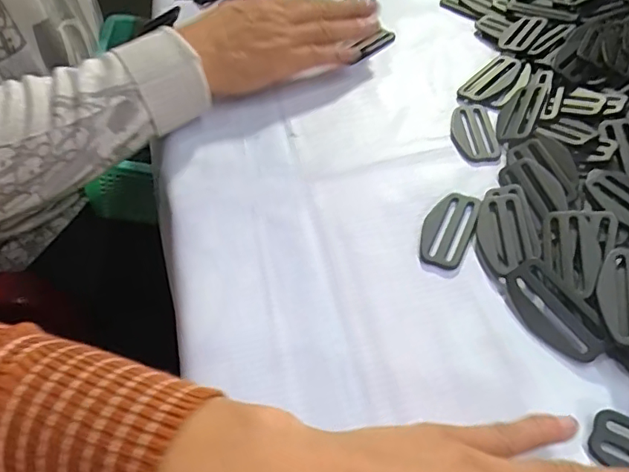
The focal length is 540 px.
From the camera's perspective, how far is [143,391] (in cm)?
21.4

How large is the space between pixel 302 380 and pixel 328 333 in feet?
0.096

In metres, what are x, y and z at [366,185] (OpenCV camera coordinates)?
(0.035, -0.034, 0.366)

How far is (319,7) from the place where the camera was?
0.463 metres

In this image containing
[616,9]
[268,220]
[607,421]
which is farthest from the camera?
[616,9]

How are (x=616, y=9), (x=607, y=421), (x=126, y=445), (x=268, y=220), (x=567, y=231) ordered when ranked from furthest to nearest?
(x=616, y=9)
(x=268, y=220)
(x=567, y=231)
(x=607, y=421)
(x=126, y=445)

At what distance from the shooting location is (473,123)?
0.406 meters

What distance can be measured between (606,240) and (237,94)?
0.936 ft

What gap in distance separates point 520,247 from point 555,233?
0.92 inches

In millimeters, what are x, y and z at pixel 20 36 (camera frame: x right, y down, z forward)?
(-247, -168, 455)

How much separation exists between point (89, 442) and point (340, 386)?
118 mm

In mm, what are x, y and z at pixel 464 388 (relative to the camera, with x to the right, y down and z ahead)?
(74, 75, 267)

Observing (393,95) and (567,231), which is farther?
(393,95)

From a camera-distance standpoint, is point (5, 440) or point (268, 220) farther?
point (268, 220)

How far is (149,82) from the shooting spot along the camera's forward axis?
38.0 cm

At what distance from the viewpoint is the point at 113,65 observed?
38.2 cm

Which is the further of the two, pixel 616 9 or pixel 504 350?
pixel 616 9

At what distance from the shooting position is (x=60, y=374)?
0.221 m

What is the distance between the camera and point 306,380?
0.889 feet

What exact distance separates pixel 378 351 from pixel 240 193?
5.90 inches

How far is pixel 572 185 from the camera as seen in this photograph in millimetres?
338

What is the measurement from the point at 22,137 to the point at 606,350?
1.168 feet

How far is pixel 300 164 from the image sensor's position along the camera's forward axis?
15.02 inches
